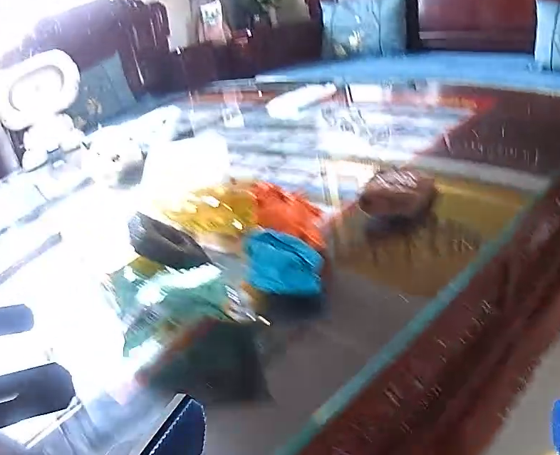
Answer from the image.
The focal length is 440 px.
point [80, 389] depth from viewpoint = 28 centimeters
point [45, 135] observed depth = 112 centimeters
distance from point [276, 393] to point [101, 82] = 232 centimeters
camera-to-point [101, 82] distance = 215 centimeters
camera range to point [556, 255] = 50 centimeters
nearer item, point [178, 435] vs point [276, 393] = point [178, 435]
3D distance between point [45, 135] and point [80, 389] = 108 centimeters
